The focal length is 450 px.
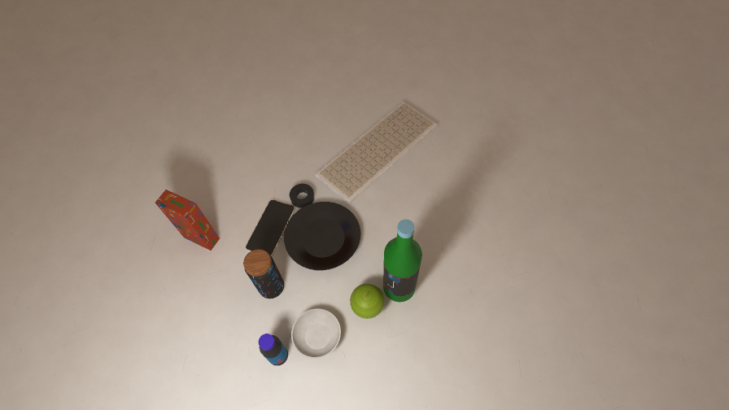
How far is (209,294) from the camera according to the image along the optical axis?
1065mm

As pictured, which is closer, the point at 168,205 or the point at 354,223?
the point at 168,205

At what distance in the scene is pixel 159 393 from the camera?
956 millimetres

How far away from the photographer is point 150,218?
117.5cm

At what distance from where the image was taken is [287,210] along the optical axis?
3.828ft

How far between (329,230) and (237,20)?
89.9 cm

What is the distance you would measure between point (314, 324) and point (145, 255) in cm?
46.5

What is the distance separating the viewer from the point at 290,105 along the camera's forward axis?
53.64 inches

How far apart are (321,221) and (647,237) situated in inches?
31.69

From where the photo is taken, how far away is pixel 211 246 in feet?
3.671

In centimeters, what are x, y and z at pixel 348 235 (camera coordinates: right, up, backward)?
(-3.9, -7.6, -112.5)

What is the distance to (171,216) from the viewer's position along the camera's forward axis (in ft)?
3.374

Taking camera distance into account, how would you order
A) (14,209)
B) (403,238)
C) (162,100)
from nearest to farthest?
(403,238) < (14,209) < (162,100)

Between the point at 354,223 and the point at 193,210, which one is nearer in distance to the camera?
the point at 193,210

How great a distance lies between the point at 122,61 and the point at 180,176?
54.1 centimetres

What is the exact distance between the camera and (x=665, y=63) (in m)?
1.409

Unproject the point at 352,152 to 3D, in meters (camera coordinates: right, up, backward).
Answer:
(-0.033, 0.145, -1.247)
